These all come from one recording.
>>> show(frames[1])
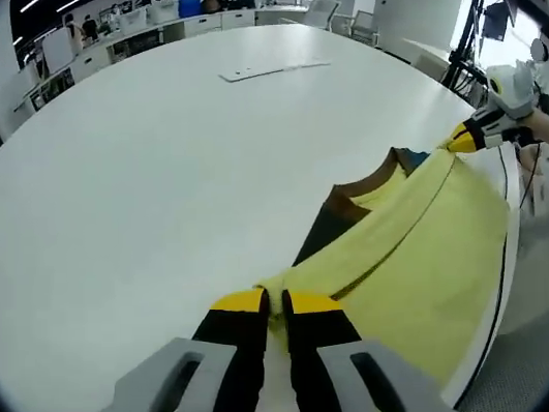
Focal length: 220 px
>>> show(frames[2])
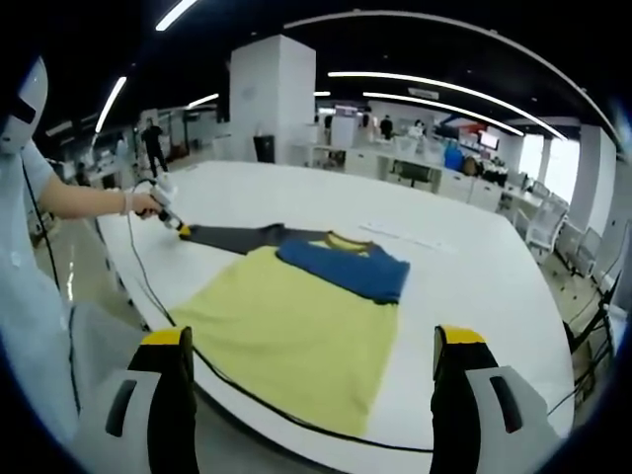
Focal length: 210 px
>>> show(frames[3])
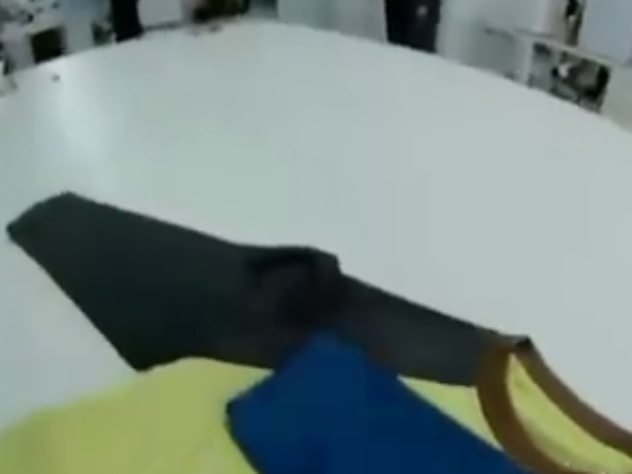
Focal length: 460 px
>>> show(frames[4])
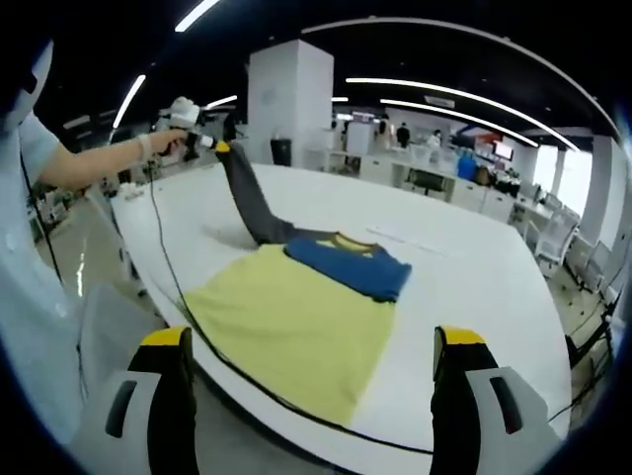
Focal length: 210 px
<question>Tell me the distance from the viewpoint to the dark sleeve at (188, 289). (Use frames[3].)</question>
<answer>About 0.310 m</answer>
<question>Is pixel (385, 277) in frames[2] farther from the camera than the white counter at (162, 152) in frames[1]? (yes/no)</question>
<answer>Yes</answer>
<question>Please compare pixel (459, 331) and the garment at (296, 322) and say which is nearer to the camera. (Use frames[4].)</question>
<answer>Pixel (459, 331)</answer>
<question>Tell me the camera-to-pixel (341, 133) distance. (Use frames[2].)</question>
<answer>About 2.360 m</answer>
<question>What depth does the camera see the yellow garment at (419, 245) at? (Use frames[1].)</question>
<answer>About 0.175 m</answer>
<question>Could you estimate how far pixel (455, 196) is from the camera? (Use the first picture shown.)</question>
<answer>About 0.212 m</answer>
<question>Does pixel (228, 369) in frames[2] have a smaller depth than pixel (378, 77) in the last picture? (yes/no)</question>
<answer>Yes</answer>
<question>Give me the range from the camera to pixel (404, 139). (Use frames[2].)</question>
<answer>About 2.047 m</answer>
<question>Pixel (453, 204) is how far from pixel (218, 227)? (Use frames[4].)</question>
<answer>About 2.364 m</answer>
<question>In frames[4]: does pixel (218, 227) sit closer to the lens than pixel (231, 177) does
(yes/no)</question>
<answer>No</answer>
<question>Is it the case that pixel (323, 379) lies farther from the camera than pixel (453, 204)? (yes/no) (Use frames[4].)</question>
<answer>No</answer>
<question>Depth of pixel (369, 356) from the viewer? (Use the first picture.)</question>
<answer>About 0.054 m</answer>
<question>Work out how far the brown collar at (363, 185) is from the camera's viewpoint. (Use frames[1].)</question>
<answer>About 0.221 m</answer>
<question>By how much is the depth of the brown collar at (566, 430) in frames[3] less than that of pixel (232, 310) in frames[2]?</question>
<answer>0.134 m</answer>
